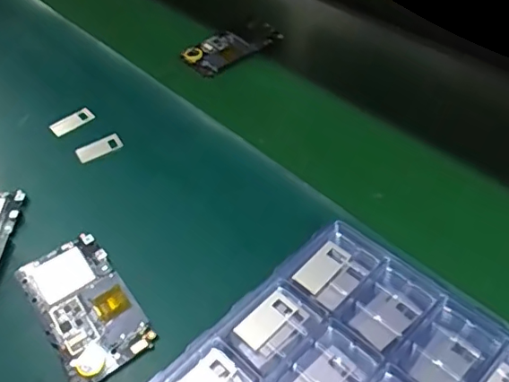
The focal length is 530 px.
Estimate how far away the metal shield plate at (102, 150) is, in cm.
52.8
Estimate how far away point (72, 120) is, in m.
0.558
